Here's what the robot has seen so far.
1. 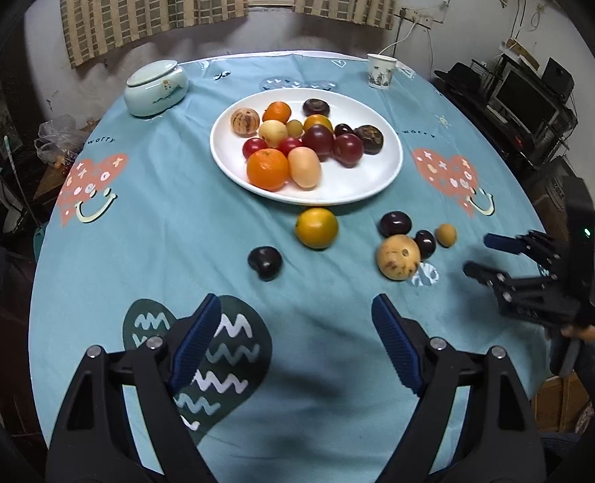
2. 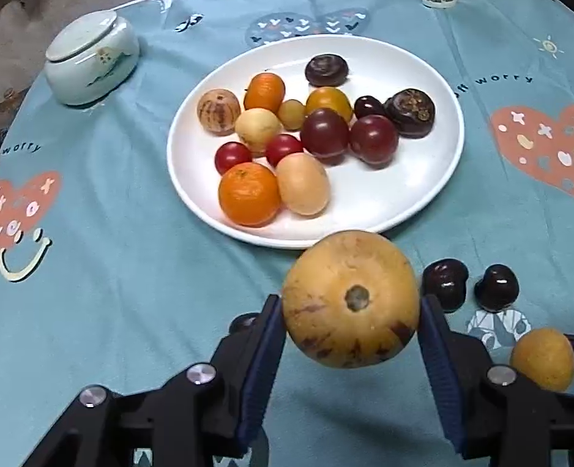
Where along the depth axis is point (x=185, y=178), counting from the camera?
29.7 centimeters
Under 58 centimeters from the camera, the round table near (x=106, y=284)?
yep
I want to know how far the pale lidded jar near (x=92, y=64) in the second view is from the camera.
37.6 centimeters
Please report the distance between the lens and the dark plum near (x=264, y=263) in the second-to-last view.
19.9 centimeters
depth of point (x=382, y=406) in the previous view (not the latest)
15.7 centimeters
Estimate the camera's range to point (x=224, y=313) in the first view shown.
18.9 centimeters
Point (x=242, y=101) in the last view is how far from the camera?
32.8 centimeters
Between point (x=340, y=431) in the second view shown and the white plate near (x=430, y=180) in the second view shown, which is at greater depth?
the white plate near (x=430, y=180) in the second view shown
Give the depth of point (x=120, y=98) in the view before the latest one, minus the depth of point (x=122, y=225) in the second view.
4.9 centimeters
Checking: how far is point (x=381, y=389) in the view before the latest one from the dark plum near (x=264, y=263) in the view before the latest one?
15.5 centimeters
